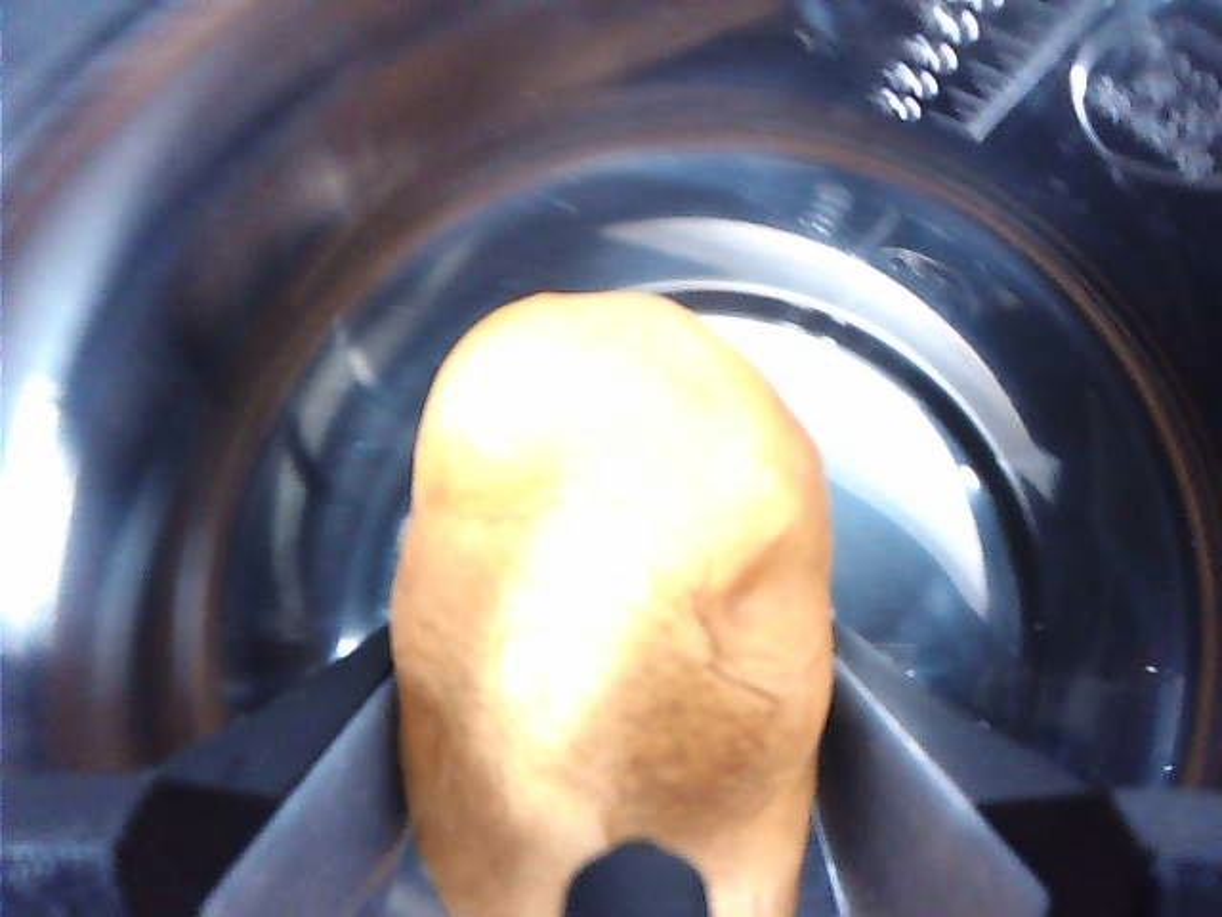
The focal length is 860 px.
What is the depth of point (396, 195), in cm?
16.1
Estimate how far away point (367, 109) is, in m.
0.145
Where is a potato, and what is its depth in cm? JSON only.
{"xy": [611, 633], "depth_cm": 8.2}
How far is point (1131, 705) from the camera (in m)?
0.178
